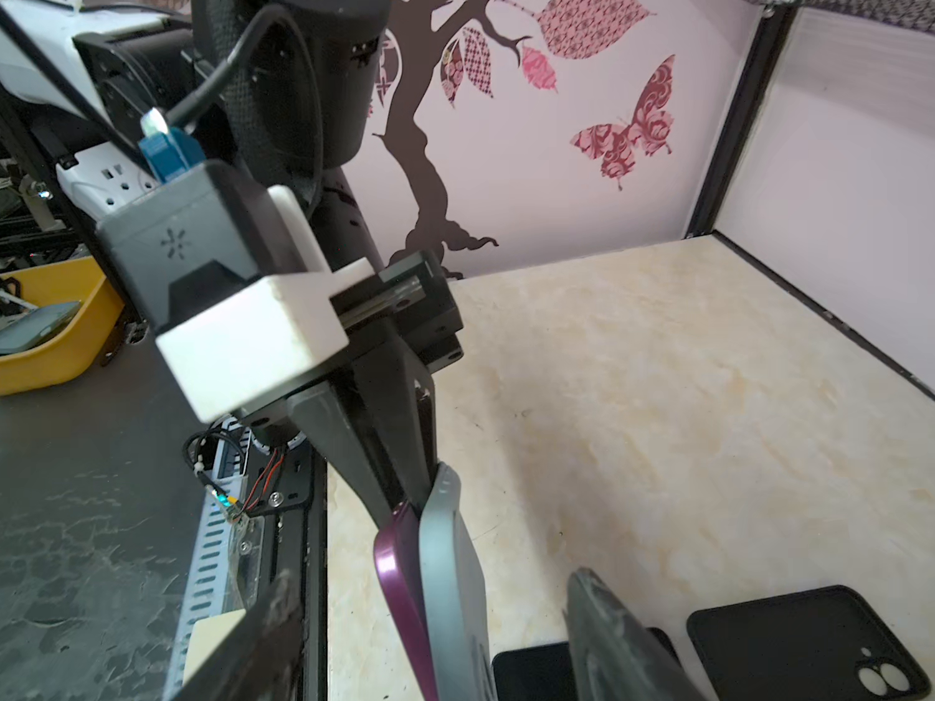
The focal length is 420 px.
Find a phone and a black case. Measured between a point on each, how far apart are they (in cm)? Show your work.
Phone: pixel (534, 673), depth ≈ 33.0 cm
Black case: pixel (783, 649), depth ≈ 33.0 cm
Difference in the image plane ≈ 19.7 cm
Depth difference = 33.0 - 33.0 = 0.0 cm
Total distance = sqrt(difference in the image plane^2 + depth difference^2) = sqrt(19.7^2 + 0.0^2) = 19.7 cm
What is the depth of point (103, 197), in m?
0.363
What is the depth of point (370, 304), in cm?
16.5
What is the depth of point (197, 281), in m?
0.085
